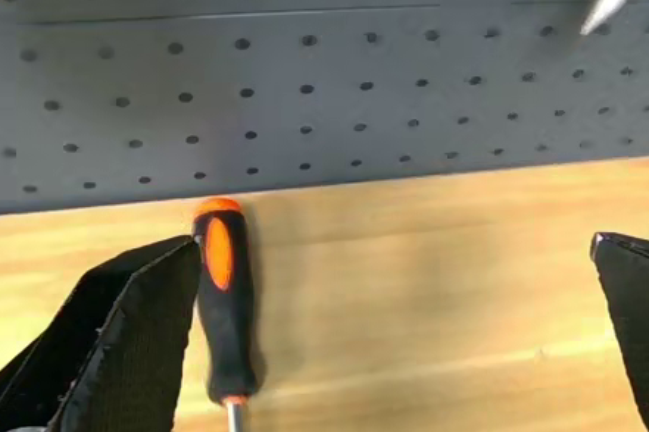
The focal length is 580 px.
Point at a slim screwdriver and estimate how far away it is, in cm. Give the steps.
Location: (224, 303)
Opposite edges: (209, 376), (253, 373)
Size in pixels = sqrt((253 - 209)**2 + (376 - 373)**2) = 44 px
Real size ~ 1.7 cm
Depth = focal length * real size / size in pixels = 580 * 1.7 / 44 = 22.4 cm
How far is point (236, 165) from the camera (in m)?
0.275
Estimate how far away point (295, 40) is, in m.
0.225
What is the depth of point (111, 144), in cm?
25.5
